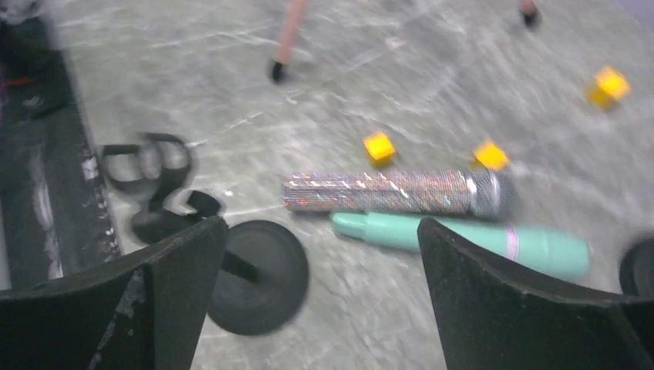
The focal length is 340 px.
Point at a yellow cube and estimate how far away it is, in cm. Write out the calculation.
Location: (378, 144)
Edges: (372, 135), (386, 163)
Size in the image = √((386 − 372)² + (163 − 135)²) = 31 px
Physical size ≈ 3.5 cm
Distance from the camera = focal length × physical size ÷ size in the image = 340 × 3.5 ÷ 31 = 38.4 cm
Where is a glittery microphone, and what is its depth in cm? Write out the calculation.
Location: (475, 193)
Edges: (283, 194), (515, 194)
Size in the image = 515 − 283 = 232 px
Physical size ≈ 23.0 cm
Distance from the camera = focal length × physical size ÷ size in the image = 340 × 23.0 ÷ 232 = 33.7 cm
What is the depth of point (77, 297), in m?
0.07
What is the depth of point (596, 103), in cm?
39.3
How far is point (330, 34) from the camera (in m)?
0.47
